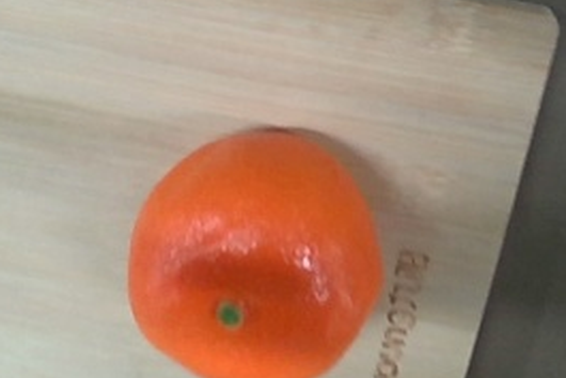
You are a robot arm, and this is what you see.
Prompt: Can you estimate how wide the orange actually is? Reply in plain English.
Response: The span of the orange from edge to edge is 2.8 inches.

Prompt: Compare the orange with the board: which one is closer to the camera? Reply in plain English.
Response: Of the orange and the board, the shallower in depth is the orange.

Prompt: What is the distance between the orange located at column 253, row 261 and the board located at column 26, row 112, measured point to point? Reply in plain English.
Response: Straight-line distance, the orange to the board: 4.0 inches.

